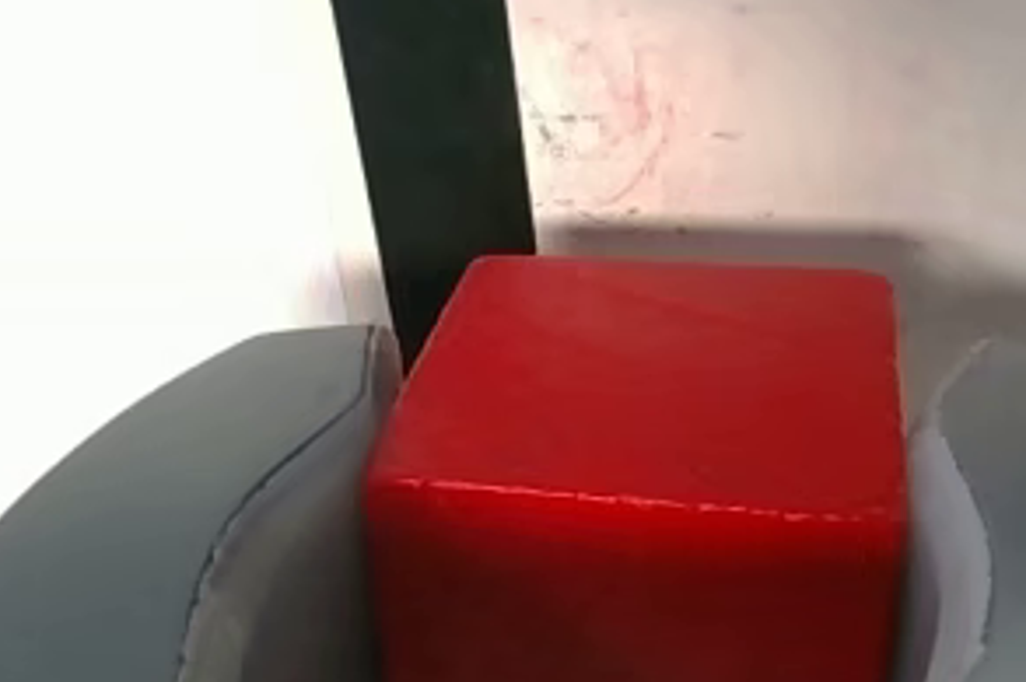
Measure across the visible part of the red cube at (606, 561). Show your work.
Real size ≈ 4.0 cm
Edges: (369, 561), (905, 561)
Size in pixels = 905 - 369 = 536 px
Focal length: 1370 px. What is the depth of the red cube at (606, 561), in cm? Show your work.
Distance from the camera = focal length * real size / size in pixels = 1370 * 4.0 / 536 = 10.2 cm
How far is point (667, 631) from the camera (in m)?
0.104
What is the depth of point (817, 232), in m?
0.146
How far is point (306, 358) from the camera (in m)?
0.115
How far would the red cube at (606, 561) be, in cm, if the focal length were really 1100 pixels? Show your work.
Distance from the camera = focal length * real size / size in pixels = 1100 * 4.0 / 536 = 8.2 cm
